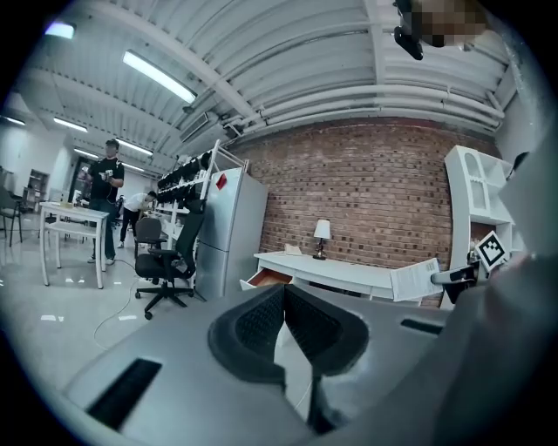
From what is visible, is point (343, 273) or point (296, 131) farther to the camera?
point (296, 131)

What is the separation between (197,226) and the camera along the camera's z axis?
1.108 metres

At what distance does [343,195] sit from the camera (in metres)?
1.303

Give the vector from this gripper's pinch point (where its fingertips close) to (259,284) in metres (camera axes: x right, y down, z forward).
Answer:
(-0.180, 0.462, 0.890)

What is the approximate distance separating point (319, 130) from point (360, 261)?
1697 millimetres

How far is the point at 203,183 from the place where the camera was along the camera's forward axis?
4.887ft

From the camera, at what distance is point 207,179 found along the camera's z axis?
4.689ft

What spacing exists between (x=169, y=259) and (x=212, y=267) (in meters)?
0.448

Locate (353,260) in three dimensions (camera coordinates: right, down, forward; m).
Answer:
(0.715, 0.383, 1.165)

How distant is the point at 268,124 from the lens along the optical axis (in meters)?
1.679

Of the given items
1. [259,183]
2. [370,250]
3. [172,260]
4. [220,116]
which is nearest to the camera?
[172,260]

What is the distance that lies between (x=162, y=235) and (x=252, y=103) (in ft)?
9.276

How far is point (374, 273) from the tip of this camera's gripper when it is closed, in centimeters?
103.8

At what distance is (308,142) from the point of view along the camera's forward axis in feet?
5.218

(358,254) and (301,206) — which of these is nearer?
(358,254)

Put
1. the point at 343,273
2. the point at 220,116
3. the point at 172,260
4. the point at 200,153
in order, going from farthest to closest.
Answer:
the point at 200,153, the point at 220,116, the point at 172,260, the point at 343,273

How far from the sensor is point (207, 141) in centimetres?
230.9

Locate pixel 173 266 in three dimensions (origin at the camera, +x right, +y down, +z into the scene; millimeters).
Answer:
(-930, 402, 929)

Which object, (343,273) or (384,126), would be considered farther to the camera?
(384,126)

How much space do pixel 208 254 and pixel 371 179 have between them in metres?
1.884

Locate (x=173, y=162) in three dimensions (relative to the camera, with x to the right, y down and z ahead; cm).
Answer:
(-373.6, -206.3, 364.1)

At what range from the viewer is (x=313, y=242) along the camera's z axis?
1.385 meters

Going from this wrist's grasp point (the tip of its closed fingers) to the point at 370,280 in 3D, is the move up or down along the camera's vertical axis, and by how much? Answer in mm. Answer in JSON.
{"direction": "down", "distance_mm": 308}

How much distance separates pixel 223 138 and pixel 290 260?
8.360 feet

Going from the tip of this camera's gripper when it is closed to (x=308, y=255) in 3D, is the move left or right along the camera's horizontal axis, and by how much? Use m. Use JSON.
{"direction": "right", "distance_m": 0.283}

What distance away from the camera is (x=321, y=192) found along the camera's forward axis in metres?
1.424

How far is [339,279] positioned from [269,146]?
1.993 metres
